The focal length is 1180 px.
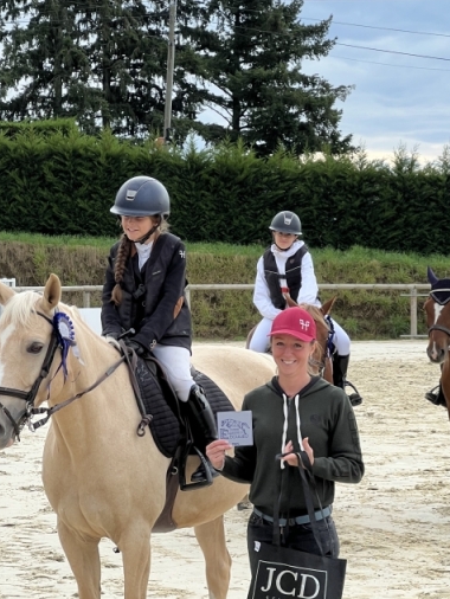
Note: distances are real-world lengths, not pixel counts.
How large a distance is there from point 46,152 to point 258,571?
85.4ft

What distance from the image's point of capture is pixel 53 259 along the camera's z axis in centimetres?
2720

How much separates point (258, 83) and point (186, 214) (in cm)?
1683

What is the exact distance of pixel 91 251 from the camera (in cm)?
2747

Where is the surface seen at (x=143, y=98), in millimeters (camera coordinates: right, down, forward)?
(-3081, -7608, 45131)

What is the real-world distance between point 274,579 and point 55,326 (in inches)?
51.3

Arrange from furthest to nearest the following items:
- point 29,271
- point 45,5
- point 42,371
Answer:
point 45,5 → point 29,271 → point 42,371

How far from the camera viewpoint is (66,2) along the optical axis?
43286 mm

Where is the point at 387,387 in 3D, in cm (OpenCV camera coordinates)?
(247, 134, 1795)

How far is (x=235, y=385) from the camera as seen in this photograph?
623 cm

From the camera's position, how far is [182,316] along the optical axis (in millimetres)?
5643

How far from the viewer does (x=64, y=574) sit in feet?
24.1

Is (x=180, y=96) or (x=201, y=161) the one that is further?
(x=180, y=96)

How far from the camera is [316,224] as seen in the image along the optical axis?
31444 millimetres

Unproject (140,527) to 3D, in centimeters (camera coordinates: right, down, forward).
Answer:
(-35, 95, 487)

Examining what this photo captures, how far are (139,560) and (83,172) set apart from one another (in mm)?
25461

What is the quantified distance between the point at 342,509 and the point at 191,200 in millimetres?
21213

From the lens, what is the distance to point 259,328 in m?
9.98

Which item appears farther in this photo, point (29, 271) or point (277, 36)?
point (277, 36)

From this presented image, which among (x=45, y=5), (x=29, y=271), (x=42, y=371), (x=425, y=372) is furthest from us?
(x=45, y=5)

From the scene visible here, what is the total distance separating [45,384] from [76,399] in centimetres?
24

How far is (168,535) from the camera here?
8779 millimetres

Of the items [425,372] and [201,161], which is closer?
[425,372]
